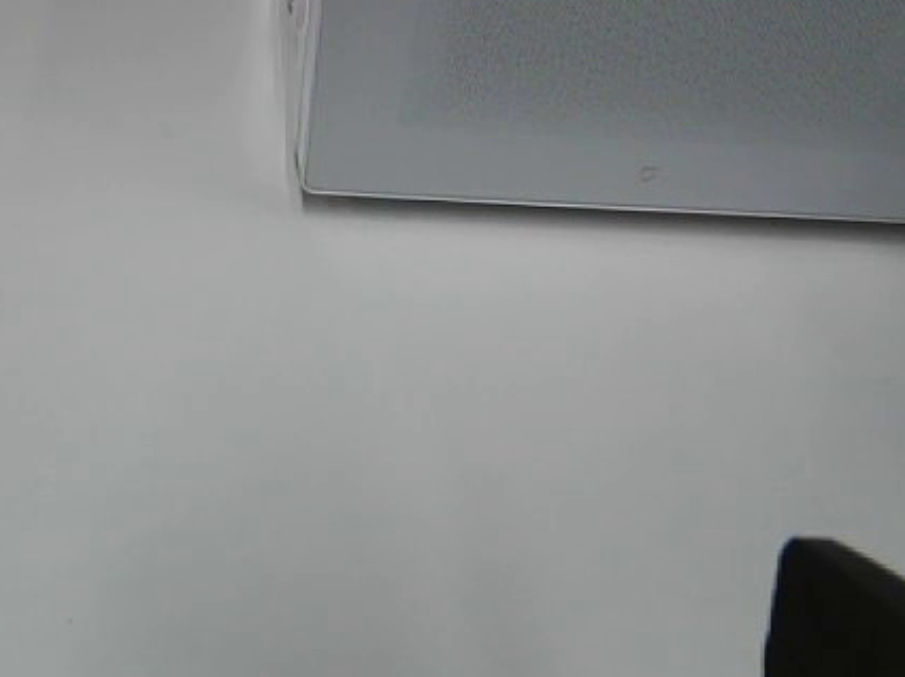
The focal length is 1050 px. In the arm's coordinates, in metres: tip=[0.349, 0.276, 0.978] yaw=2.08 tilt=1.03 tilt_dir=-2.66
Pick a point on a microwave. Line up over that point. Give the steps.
Microwave: pixel (810, 52)
Going straight down, the gripper lands: below the image
Error right in the image: about 0.203 m
Error up in the image: about 0.327 m
Image right, in the arm's axes = (cos(yaw), sin(yaw)) = (cos(2.08), sin(2.08)) = (-0.487, 0.873)
Image up, in the arm's axes = (-sin(yaw), cos(yaw)) = (-0.873, -0.487)
Move = error right * image right + error up * image up = 0.203 * (-0.487, 0.873) + 0.327 * (-0.873, -0.487) = (-0.384, 0.018) m
Target = tip + move = (0.349, 0.276) + (-0.384, 0.018) = (-0.035, 0.294) m
Distance to move = sqrt((-0.384)^2 + 0.018^2) = 0.384 m
Lined up before moving (within 0.02 m)? 0.384 >= 0.02, so no
